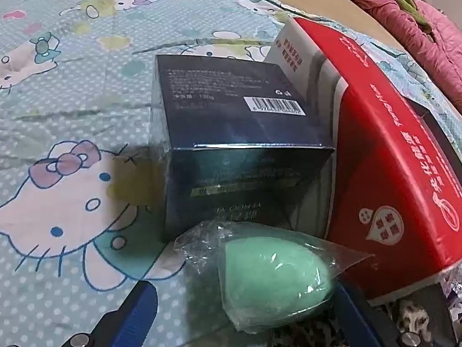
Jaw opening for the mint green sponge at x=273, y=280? 4.5 cm
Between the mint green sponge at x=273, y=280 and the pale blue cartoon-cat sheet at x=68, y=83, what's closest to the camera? The mint green sponge
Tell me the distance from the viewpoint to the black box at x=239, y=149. 10.1 cm
